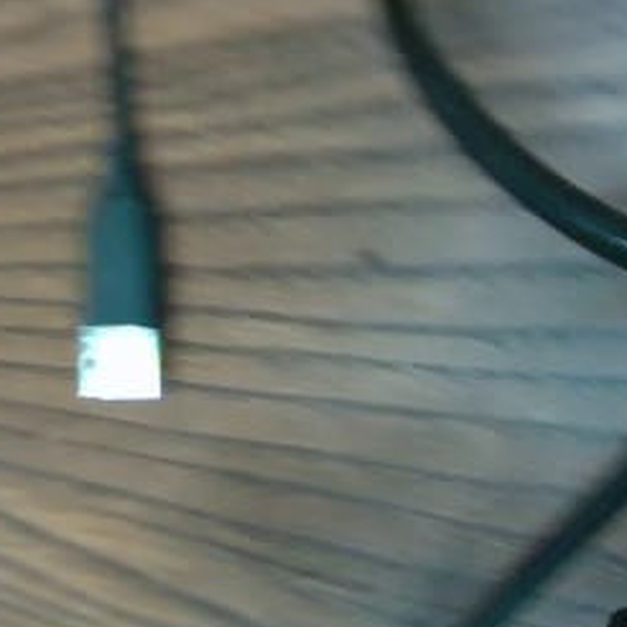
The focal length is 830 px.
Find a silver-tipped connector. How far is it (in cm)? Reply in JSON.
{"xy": [115, 347], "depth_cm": 15.3}
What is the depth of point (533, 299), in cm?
12.4
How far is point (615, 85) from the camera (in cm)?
11.7
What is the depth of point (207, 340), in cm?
15.4
